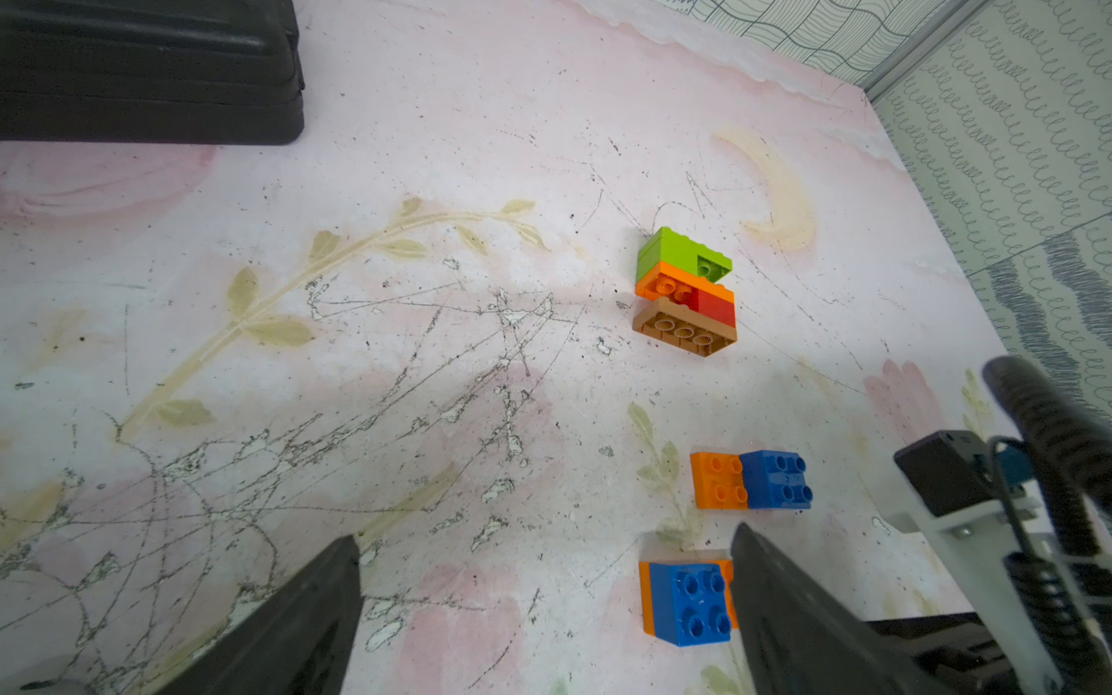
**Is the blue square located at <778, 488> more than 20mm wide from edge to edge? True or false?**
true

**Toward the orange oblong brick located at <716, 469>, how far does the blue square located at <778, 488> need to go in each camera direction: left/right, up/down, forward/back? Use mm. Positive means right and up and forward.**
(-33, 8, 9)

